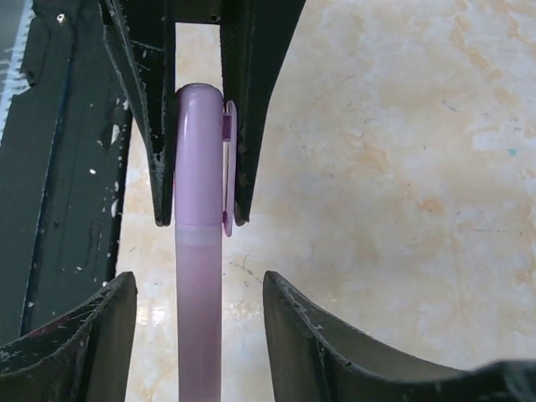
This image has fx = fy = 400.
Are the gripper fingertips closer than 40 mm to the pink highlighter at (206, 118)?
No
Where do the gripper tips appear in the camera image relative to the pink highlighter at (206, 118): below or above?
Below
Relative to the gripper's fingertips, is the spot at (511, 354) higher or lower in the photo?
Lower
